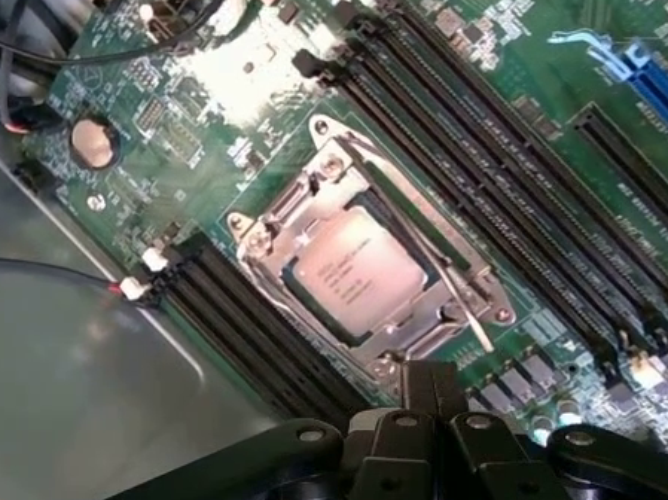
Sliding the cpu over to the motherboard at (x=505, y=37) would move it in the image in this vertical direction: up.
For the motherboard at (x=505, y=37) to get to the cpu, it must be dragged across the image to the left.
